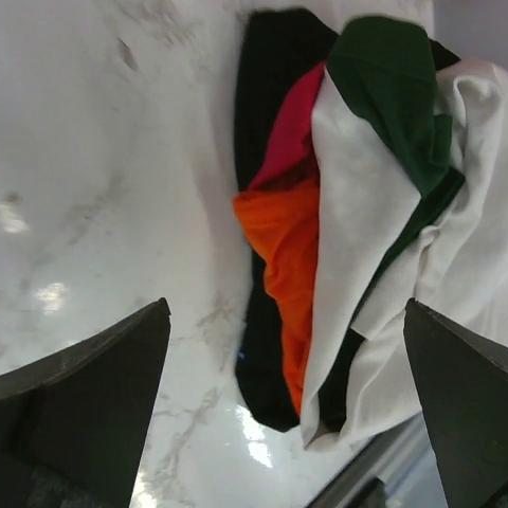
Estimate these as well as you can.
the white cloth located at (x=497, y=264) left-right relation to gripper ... Right
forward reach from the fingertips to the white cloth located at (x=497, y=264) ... 7.8 cm
